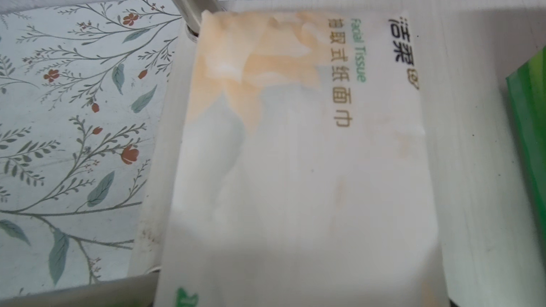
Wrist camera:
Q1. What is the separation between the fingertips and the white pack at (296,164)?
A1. approx. 53 mm

